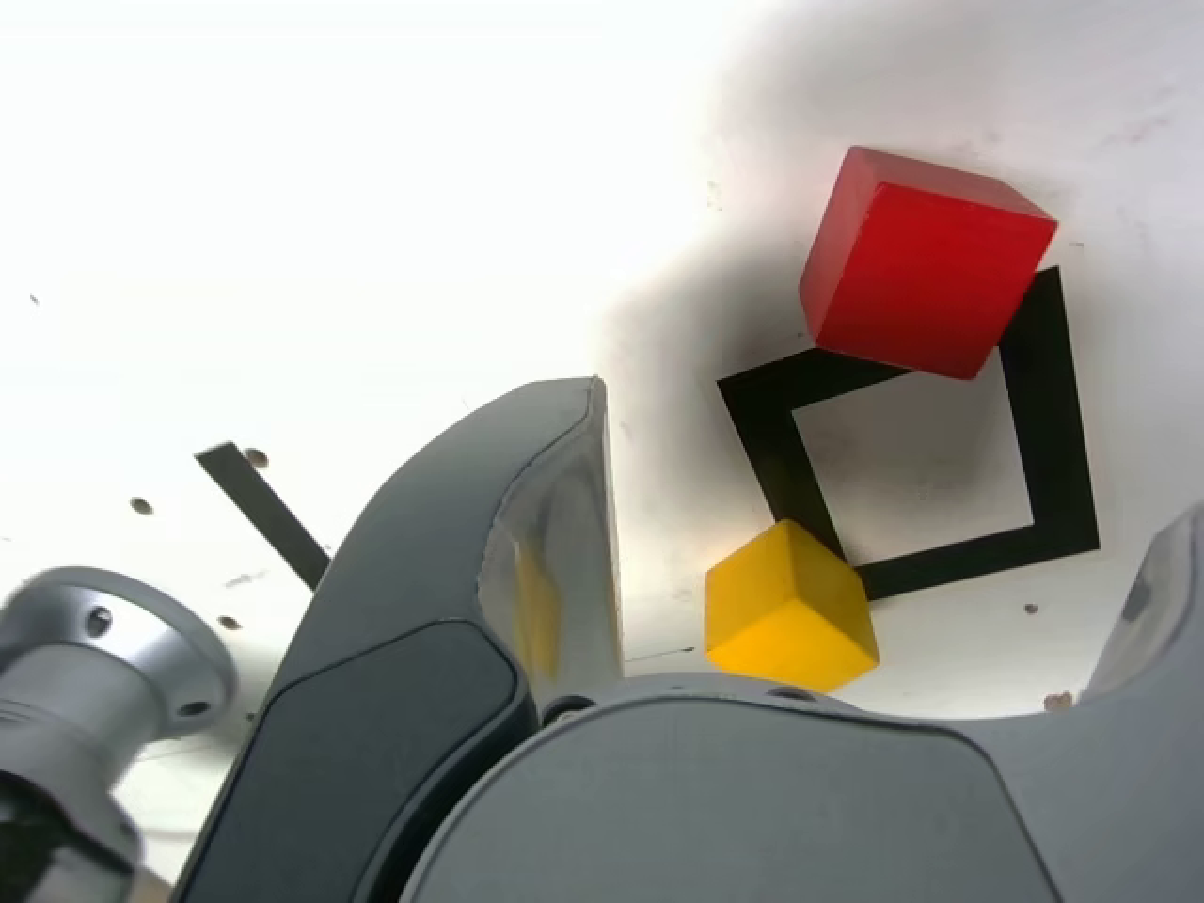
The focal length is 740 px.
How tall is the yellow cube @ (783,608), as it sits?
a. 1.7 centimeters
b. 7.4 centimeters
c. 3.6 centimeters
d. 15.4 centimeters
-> c. 3.6 centimeters
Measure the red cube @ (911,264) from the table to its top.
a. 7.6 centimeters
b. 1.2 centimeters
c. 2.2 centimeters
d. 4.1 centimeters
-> d. 4.1 centimeters
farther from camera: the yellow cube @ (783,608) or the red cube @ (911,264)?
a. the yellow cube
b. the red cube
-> a. the yellow cube
